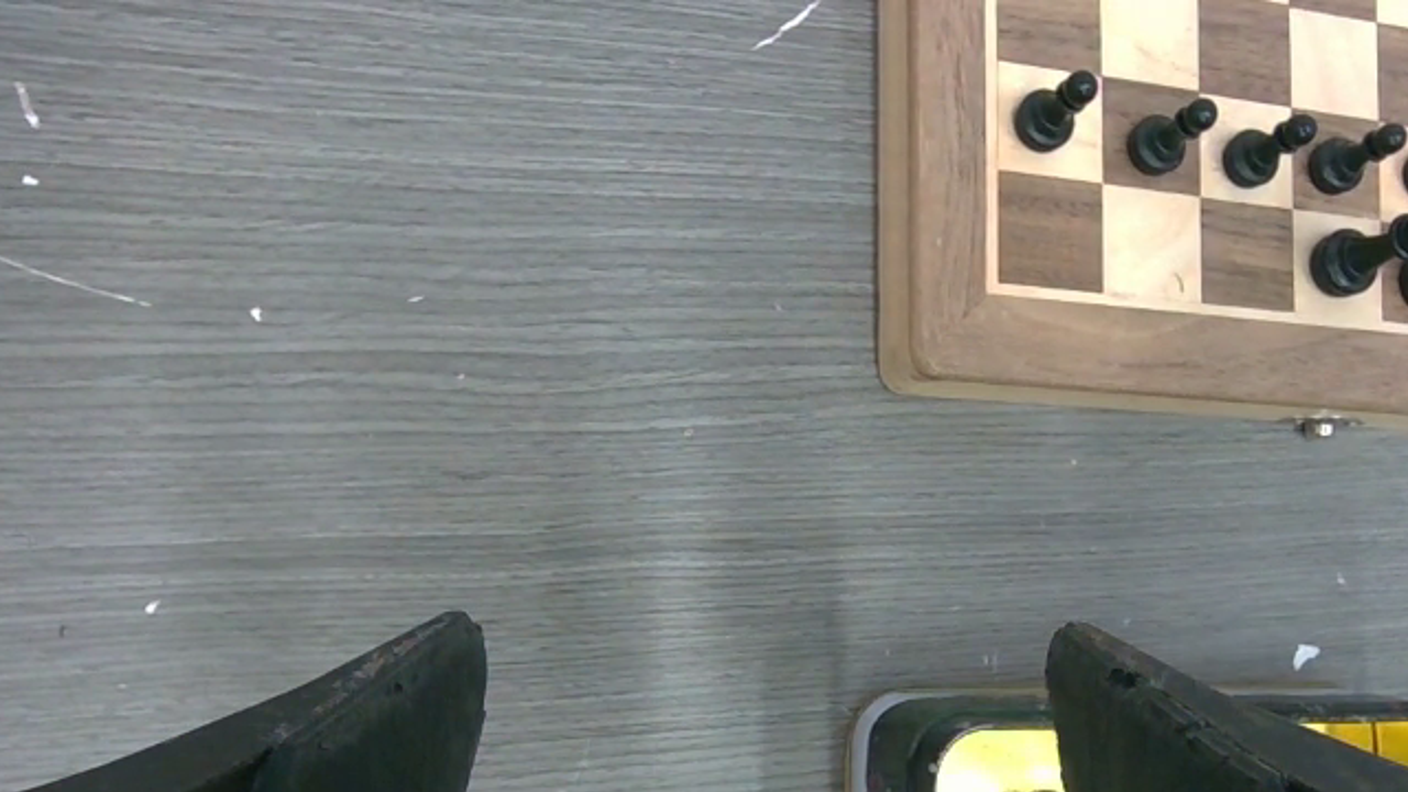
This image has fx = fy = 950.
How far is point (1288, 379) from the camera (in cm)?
26.4
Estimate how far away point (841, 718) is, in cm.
25.5
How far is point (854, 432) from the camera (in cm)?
26.0
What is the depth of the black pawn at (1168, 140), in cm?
25.3
